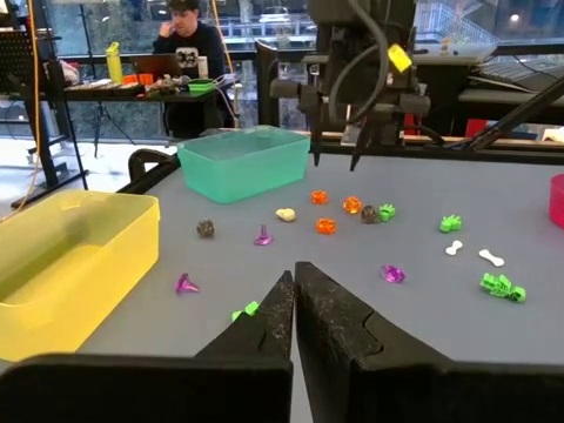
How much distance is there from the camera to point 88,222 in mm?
418

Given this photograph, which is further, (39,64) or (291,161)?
(39,64)

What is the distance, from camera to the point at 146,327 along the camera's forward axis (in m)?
0.314

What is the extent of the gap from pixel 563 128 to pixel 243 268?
86.6cm

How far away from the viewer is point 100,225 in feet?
1.362

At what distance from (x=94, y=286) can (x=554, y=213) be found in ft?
1.693

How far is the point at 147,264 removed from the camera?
0.380 metres

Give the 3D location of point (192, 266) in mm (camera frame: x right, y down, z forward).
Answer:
(-96, 58, 398)

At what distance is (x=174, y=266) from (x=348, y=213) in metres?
0.238

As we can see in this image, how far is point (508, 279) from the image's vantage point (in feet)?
1.261

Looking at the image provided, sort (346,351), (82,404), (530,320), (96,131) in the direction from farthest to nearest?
(96,131) → (530,320) → (346,351) → (82,404)

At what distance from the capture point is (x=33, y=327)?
0.242 meters

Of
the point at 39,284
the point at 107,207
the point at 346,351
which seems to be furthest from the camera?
the point at 107,207

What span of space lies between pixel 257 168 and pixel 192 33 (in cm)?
206.9

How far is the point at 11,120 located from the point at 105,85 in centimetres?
217.2

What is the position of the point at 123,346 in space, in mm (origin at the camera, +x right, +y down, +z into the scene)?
(-127, 108, 293)

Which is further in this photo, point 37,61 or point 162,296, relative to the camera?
point 37,61

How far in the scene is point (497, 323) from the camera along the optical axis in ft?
1.075

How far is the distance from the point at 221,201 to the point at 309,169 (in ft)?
0.626

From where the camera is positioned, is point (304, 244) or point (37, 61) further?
point (37, 61)

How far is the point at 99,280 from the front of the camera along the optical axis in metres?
0.301

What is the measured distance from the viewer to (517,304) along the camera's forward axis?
1.143ft

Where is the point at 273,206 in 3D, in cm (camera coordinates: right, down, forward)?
(-1.4, -0.7, 53.0)
